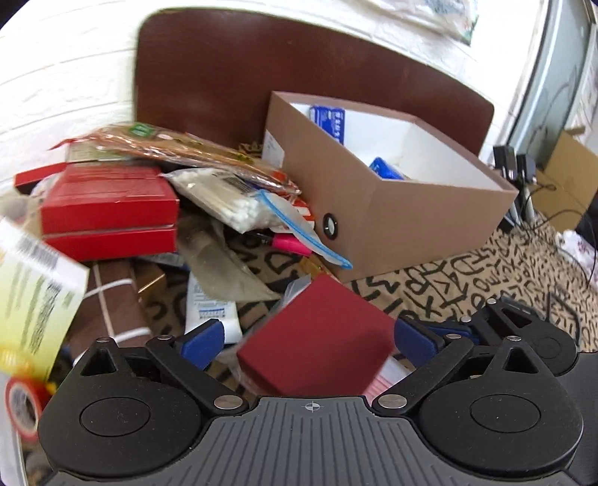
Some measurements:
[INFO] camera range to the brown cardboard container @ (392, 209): 22.5 cm.
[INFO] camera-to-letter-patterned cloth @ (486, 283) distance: 33.3 cm.
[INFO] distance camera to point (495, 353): 7.7 cm.
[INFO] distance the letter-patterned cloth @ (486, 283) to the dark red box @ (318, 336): 29.8 cm.
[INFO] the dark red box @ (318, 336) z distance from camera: 15.6 cm.
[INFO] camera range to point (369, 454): 4.4 cm.
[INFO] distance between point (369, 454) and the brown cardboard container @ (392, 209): 20.5 cm.
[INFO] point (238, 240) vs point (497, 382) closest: Point (497, 382).
